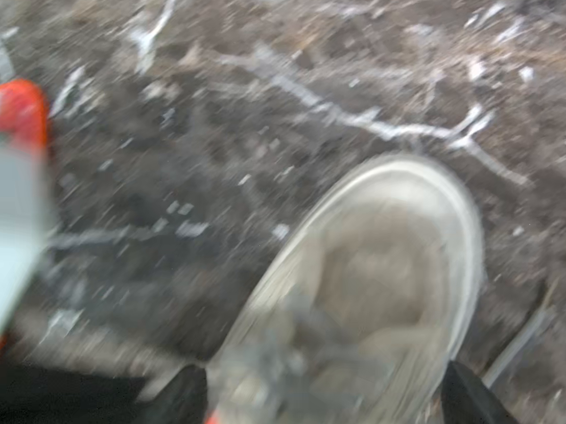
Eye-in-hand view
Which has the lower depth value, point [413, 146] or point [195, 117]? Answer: point [413, 146]
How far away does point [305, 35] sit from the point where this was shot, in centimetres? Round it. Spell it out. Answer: twenty-four centimetres
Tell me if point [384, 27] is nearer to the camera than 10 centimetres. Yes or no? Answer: no
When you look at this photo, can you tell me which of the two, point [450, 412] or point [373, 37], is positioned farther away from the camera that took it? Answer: point [373, 37]
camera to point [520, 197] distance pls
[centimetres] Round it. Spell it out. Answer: nineteen centimetres
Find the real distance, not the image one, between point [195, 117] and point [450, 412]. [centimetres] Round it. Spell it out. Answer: twenty-two centimetres
